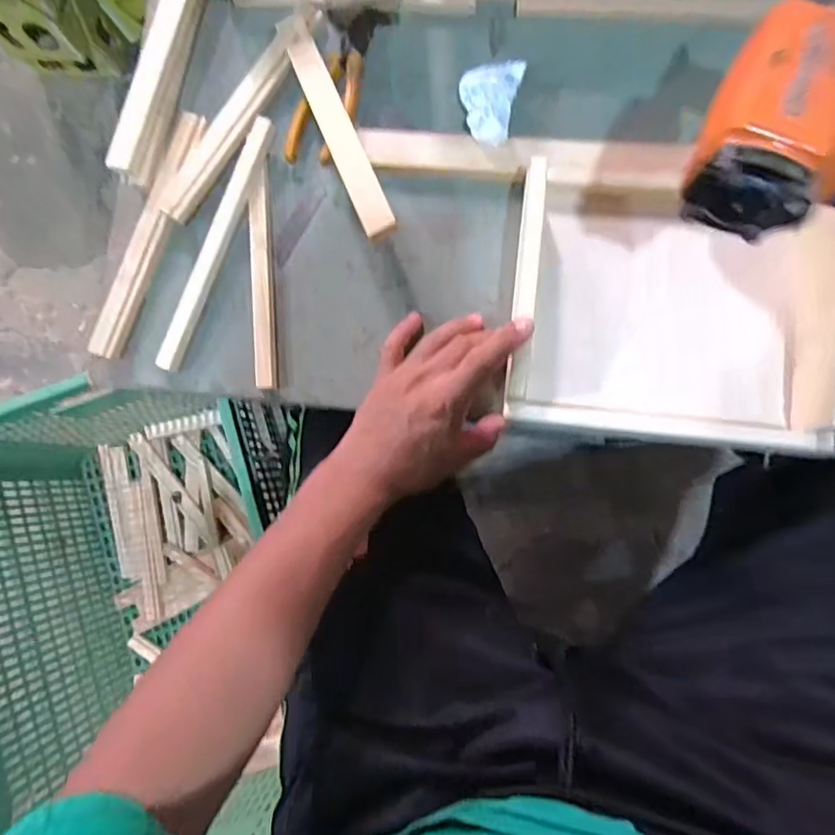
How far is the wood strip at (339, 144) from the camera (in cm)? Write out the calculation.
Edges: (297, 38), (383, 232)
True size: about 17.2 cm
Size in pixels = sqrt((383 - 297)^2 + (232 - 38)^2) = 212 px
Focal length: about 550 px
Distance = focal length * true size / size in pixels = 550 * 17.2 / 212 = 44.6 cm
